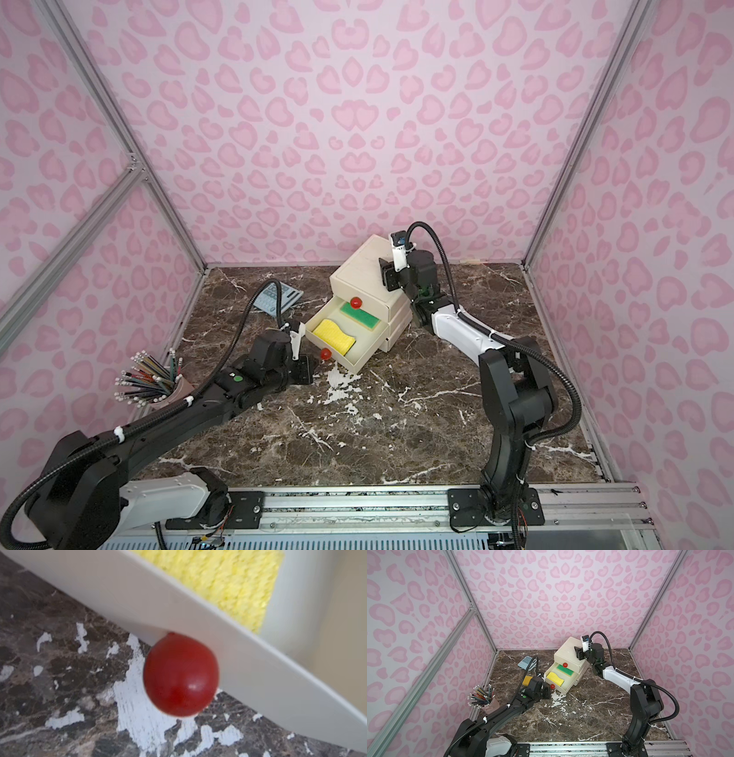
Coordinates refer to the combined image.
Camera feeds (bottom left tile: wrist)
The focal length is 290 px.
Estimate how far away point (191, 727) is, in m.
0.218
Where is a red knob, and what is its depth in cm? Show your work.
Location: (181, 678)
Edge pixels: (145, 659), (215, 694)
Span in the image = sqrt((215 - 145)^2 + (694 - 659)^2) = 78 px
Real span: about 2.9 cm
Depth = focal length * real span / span in the image = 290 * 2.9 / 78 = 10.8 cm
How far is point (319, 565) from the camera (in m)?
0.206
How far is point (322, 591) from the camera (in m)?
0.202
